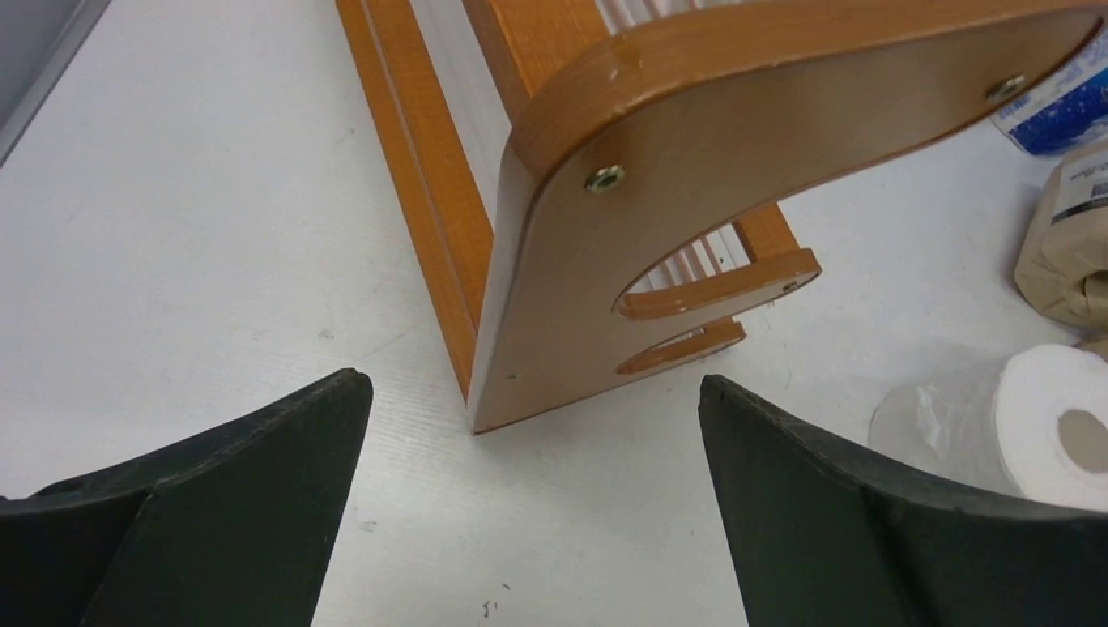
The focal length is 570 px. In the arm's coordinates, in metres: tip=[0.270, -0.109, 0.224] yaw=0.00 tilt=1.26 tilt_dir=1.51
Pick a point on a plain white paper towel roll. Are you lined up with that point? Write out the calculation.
Plain white paper towel roll: pixel (998, 427)
Where the gripper would land if lowered vertically: (478, 470)
Offset right in the picture ≈ 0.271 m
Offset up in the picture ≈ 0.018 m
Picture right, in the arm's axes = (cos(yaw), sin(yaw)) = (cos(0.00), sin(0.00)) = (1.000, 0.000)
Picture up, in the arm's axes = (-sin(yaw), cos(yaw)) = (0.000, 1.000)
Move = offset right × picture right + offset up × picture up = 0.271 × (1.000, 0.000) + 0.018 × (0.000, 1.000) = (0.271, 0.018) m
New position = tip + move = (0.270, -0.109) + (0.271, 0.018) = (0.541, -0.091) m
Distance to move = √(0.271² + 0.018²) = 0.272 m
Lined up (within 0.02 m)? 0.272 ≥ 0.02, so no
